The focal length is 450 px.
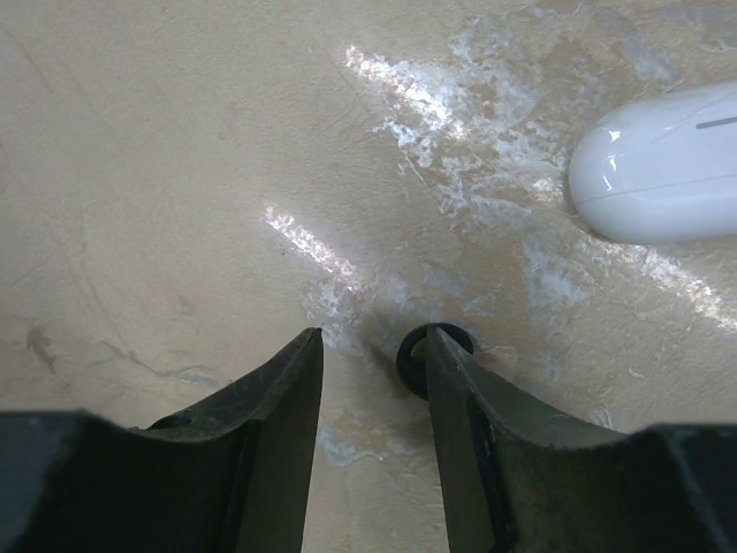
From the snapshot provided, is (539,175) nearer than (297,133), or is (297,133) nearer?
(539,175)

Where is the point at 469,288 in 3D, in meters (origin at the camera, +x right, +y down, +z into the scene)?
(0.031, 0.002, 0.155)

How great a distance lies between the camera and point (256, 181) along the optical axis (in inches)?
6.97

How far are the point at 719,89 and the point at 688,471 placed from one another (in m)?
0.120

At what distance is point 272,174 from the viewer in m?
0.175

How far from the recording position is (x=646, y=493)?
34 millimetres

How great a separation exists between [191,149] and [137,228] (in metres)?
0.044

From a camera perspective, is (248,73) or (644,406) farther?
(248,73)

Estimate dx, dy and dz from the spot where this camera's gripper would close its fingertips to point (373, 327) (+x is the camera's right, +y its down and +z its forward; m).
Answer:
(0.000, -0.002, 0.018)

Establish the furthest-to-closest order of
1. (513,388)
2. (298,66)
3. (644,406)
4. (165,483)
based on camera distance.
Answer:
(298,66) → (644,406) → (513,388) → (165,483)

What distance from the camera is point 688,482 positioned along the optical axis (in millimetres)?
31

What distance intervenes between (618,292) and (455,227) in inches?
2.18

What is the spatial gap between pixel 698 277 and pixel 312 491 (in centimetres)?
15.7

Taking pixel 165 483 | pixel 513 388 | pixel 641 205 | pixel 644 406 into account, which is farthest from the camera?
pixel 644 406

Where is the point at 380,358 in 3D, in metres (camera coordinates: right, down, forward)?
(0.001, 0.028, 0.167)

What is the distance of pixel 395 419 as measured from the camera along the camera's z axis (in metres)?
0.168

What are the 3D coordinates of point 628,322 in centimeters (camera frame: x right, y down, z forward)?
(7.8, 1.2, 14.1)

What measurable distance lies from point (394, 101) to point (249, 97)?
59 millimetres

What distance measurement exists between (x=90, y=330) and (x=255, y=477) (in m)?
0.186

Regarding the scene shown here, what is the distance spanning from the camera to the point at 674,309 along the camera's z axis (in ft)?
0.448

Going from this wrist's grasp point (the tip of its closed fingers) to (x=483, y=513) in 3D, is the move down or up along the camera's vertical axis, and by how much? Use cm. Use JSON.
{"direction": "down", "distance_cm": 1.8}

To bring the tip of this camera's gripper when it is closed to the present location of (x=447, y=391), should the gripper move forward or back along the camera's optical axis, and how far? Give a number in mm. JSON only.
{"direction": "back", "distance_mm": 47}

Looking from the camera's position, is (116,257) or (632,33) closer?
(632,33)

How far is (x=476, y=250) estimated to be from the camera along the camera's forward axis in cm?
15.3

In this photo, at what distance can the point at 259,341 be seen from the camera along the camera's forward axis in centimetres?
18.3

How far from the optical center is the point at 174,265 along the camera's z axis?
19.3 cm

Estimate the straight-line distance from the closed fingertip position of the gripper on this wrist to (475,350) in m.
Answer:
0.036
